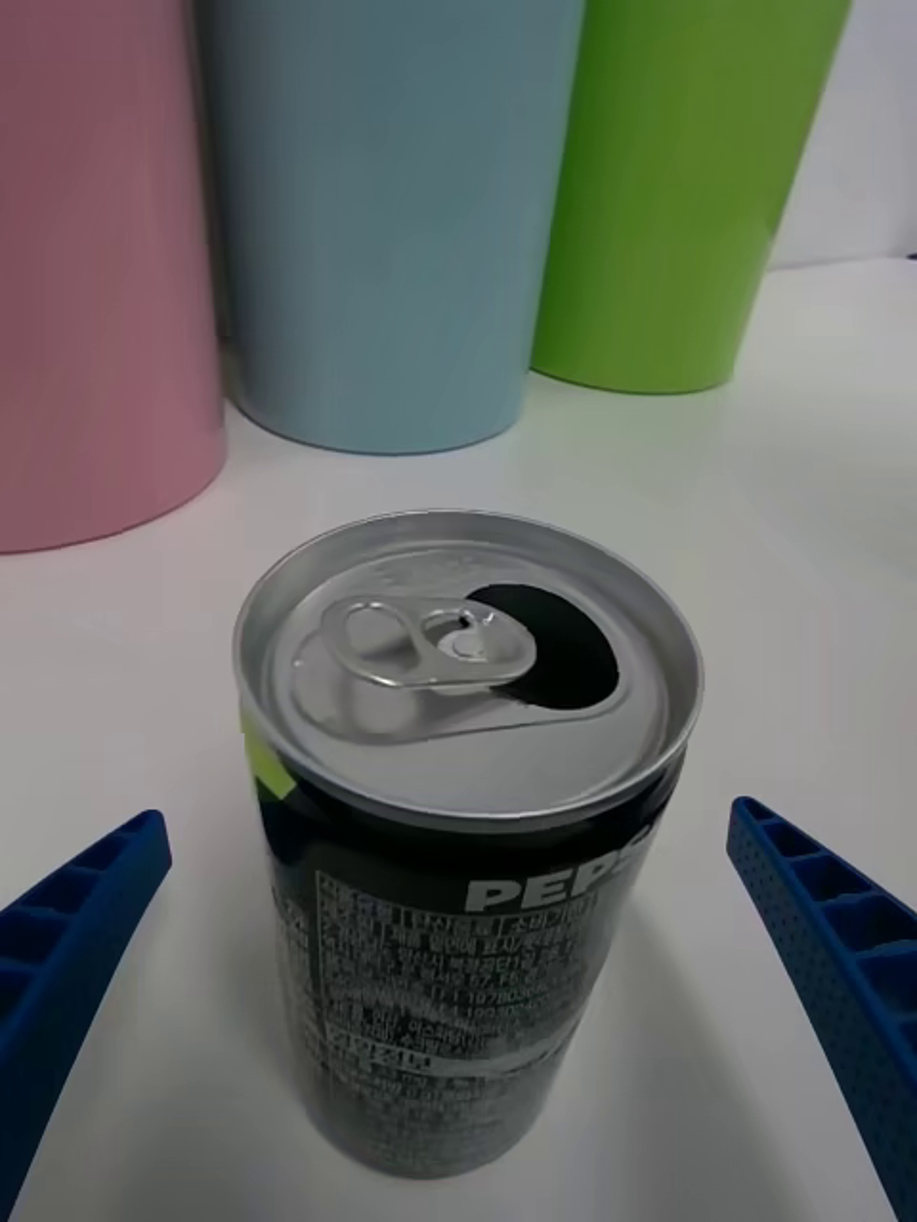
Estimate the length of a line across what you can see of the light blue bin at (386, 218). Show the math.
Actual size: about 13.4 cm
Edges: (224, 226), (549, 226)
Apparent size = 549 - 224 = 325 px
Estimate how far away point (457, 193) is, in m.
0.278
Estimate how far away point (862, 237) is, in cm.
71.5
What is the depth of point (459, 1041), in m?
0.095
